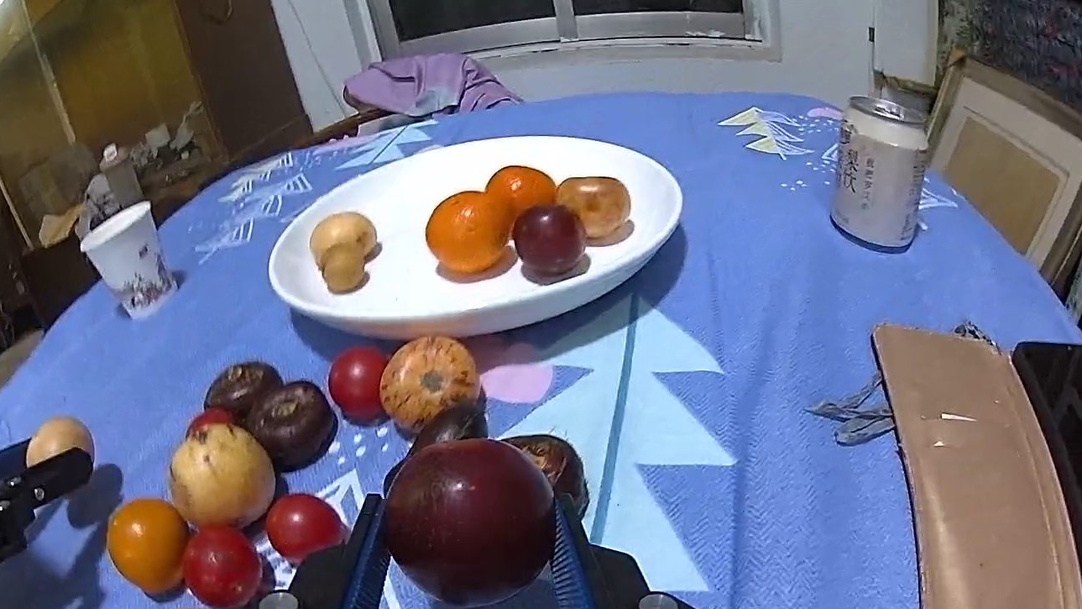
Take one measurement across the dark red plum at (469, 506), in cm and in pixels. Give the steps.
True size ≈ 3.9 cm
Endpoints: (469, 438), (469, 606)
Size in the image = 606 - 438 = 168 px
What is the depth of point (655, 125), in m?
0.45
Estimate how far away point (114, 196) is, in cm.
112.0
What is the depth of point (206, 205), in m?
0.58
